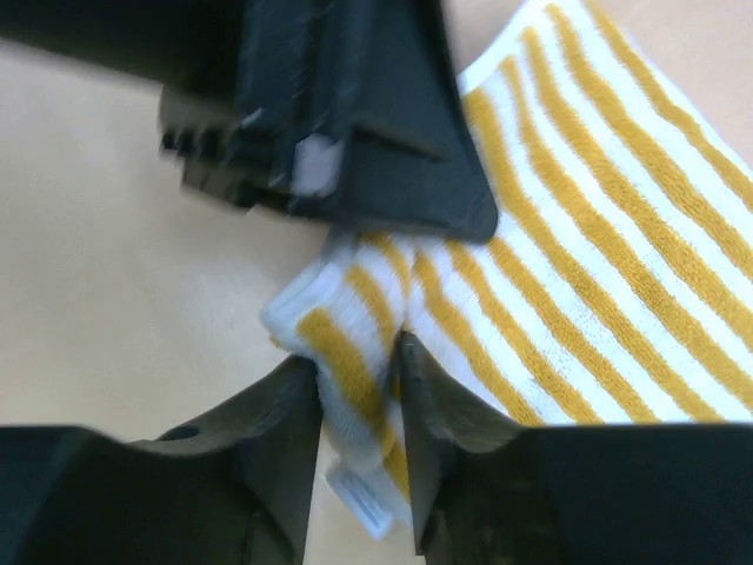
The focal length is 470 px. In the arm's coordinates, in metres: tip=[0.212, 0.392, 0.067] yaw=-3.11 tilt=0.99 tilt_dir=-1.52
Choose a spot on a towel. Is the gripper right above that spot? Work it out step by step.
Towel: pixel (602, 311)
Where the gripper would land: (362, 346)
Gap right in the image ≈ 0.087 m
Gap up in the image ≈ 0.011 m
Image right, in the arm's axes = (cos(yaw), sin(yaw)) = (cos(-3.11), sin(-3.11)) = (-1.000, -0.032)
Image up, in the arm's axes = (-sin(yaw), cos(yaw)) = (0.032, -1.000)
Move = gap right · image right + gap up · image up = 0.087 · (-1.000, -0.032) + 0.011 · (0.032, -1.000) = (-0.087, -0.014) m
Target = tip + move = (0.212, 0.392) + (-0.087, -0.014) = (0.125, 0.378) m
Length of the move = √((-0.087)² + (-0.014)²) = 0.088 m
Lined up (within 0.02 m)? 0.088 ≥ 0.02, so no
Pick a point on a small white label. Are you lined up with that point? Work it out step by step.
Small white label: pixel (359, 497)
Where the gripper would land: (362, 346)
Gap right in the image ≈ -0.004 m
Gap up in the image ≈ -0.057 m
Image right, in the arm's axes = (cos(yaw), sin(yaw)) = (cos(-3.11), sin(-3.11)) = (-1.000, -0.032)
Image up, in the arm's axes = (-sin(yaw), cos(yaw)) = (0.032, -1.000)
Move = gap right · image right + gap up · image up = -0.004 · (-1.000, -0.032) + (-0.057) · (0.032, -1.000) = (0.002, 0.057) m
Target = tip + move = (0.212, 0.392) + (0.002, 0.057) = (0.214, 0.449) m
Length of the move = √(0.002² + 0.057²) = 0.057 m
Lined up (within 0.02 m)? 0.057 ≥ 0.02, so no
